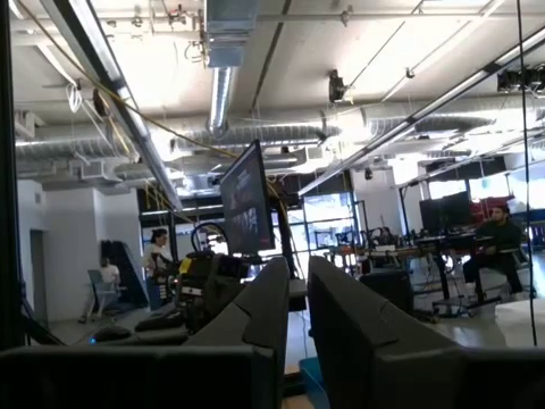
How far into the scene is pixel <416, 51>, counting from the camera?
Somewhere near 145.3 in.
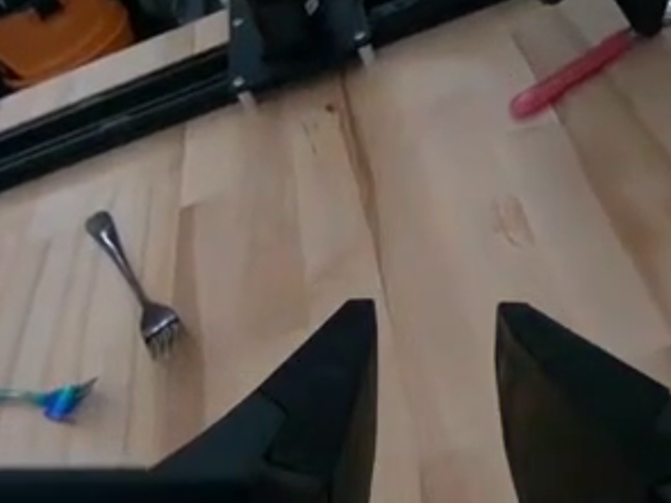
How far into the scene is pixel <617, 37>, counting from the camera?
Somewhere near 19.8 in.
